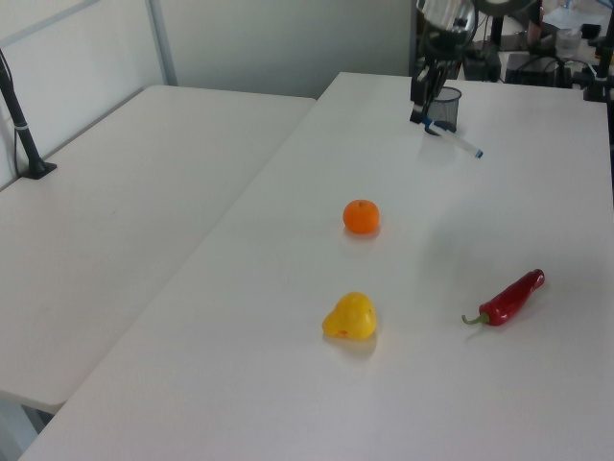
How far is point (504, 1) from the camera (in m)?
0.851
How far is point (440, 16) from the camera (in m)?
0.983
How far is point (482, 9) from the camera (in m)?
0.883
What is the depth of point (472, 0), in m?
0.892
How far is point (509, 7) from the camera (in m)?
0.858
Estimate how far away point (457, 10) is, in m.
0.970
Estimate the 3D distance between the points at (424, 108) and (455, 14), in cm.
17.7
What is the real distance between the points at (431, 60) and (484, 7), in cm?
16.2
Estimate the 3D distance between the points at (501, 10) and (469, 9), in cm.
11.7
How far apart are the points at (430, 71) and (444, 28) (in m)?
0.075
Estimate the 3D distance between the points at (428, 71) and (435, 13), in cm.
9.6
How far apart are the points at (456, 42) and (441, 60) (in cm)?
3.8
